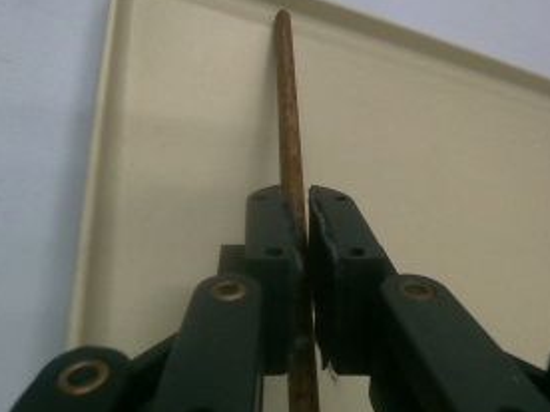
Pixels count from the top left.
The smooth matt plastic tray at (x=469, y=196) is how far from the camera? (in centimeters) ~21 cm
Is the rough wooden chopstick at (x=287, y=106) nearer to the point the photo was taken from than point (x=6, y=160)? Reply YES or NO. NO
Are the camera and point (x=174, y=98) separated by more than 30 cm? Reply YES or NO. NO
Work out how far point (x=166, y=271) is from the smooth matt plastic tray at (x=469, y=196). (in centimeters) ~15 cm
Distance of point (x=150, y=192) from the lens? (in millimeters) ~136 mm
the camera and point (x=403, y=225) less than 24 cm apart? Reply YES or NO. YES
